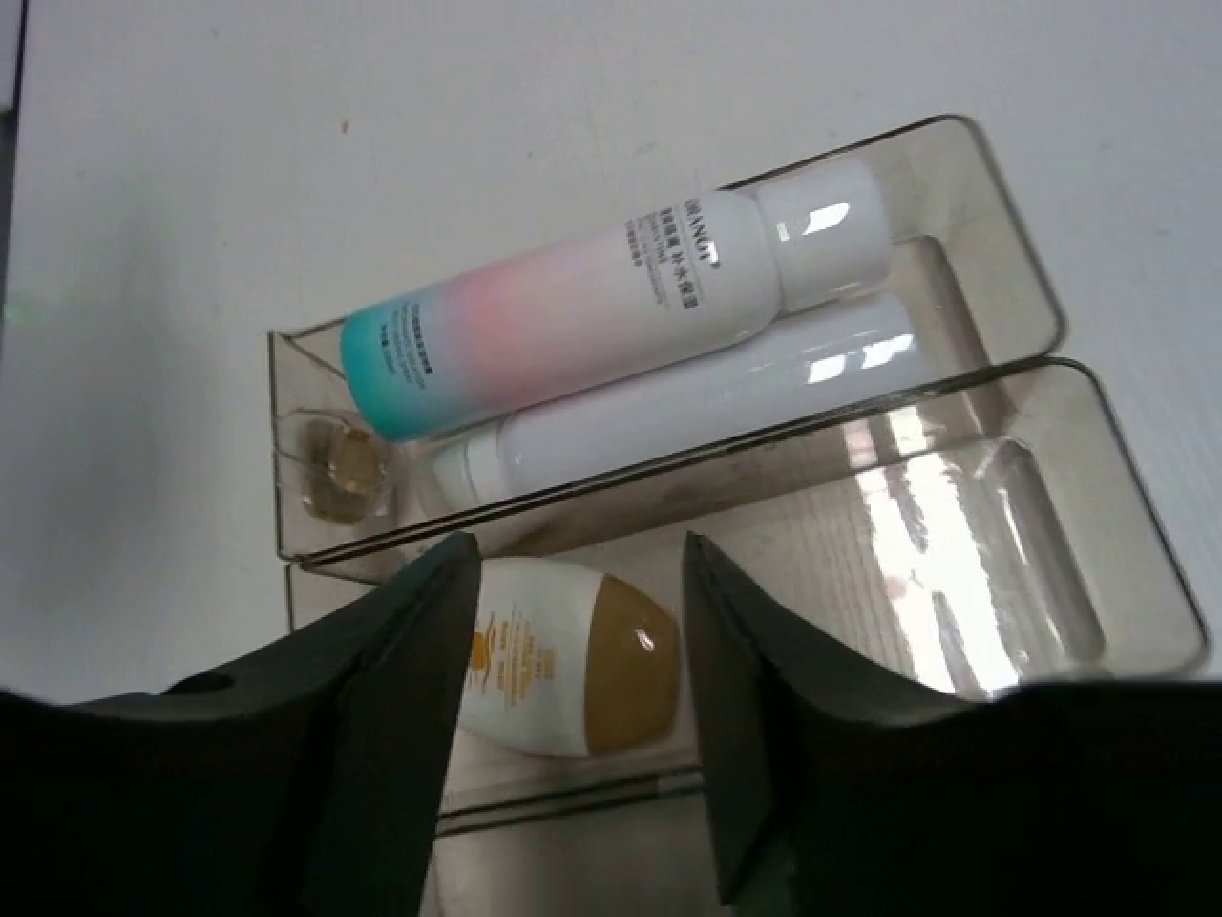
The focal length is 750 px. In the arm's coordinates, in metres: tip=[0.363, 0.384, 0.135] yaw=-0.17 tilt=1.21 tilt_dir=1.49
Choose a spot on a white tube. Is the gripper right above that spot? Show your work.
White tube: pixel (850, 352)
Going straight down, the gripper lands at: (660, 609)
Offset right in the image ≈ 0.061 m
Offset up in the image ≈ 0.067 m
Image right, in the arm's axes = (cos(yaw), sin(yaw)) = (cos(-0.17), sin(-0.17)) = (0.986, -0.169)
Image up, in the arm's axes = (-sin(yaw), cos(yaw)) = (0.169, 0.986)
Move = offset right × image right + offset up × image up = 0.061 × (0.986, -0.169) + 0.067 × (0.169, 0.986) = (0.071, 0.056) m
New position = tip + move = (0.363, 0.384) + (0.071, 0.056) = (0.434, 0.440) m
Distance to move = √(0.071² + 0.056²) = 0.090 m
Lined up (within 0.02 m)? 0.090 ≥ 0.02, so no
